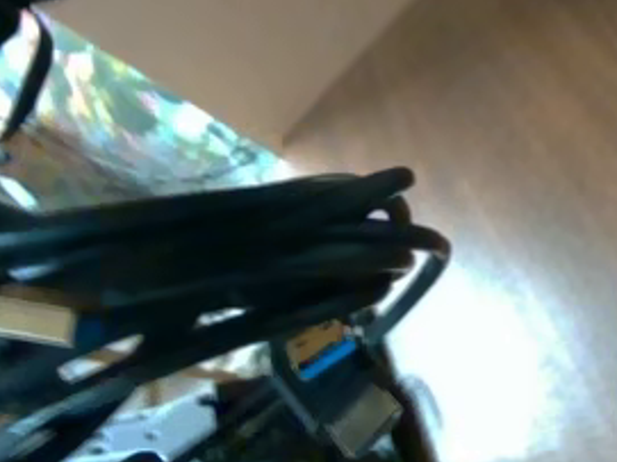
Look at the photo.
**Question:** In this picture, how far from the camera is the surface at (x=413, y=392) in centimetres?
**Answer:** 61.6 cm

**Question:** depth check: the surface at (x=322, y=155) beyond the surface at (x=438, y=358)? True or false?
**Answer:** True

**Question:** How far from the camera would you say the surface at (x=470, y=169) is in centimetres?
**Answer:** 68.3 cm

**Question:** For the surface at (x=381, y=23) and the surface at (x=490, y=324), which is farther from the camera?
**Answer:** The surface at (x=381, y=23)

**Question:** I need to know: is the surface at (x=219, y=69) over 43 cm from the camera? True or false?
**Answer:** True

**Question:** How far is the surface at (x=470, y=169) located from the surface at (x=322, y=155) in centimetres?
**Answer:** 27.1 cm

